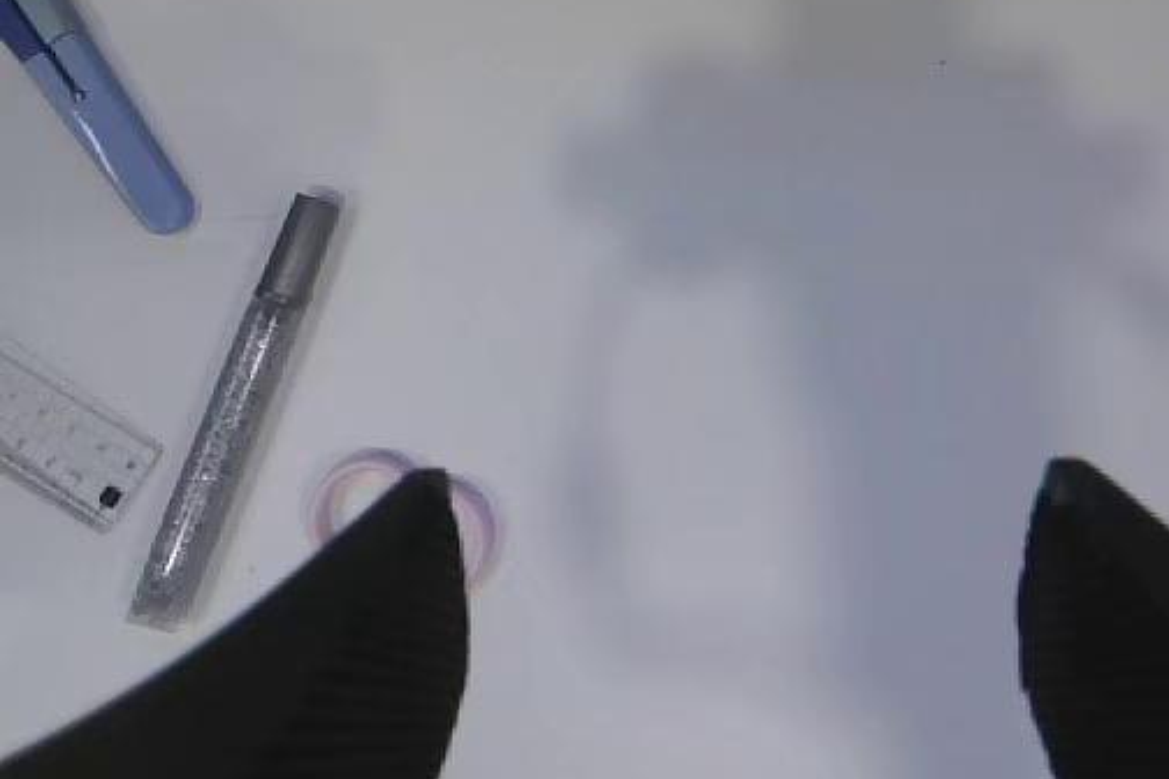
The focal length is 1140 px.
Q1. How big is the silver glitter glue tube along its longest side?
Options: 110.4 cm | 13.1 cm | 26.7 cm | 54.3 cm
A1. 13.1 cm

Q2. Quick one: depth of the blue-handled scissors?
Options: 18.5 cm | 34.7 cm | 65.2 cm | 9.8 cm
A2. 34.7 cm

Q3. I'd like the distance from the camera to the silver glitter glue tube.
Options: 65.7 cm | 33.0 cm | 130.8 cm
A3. 33.0 cm

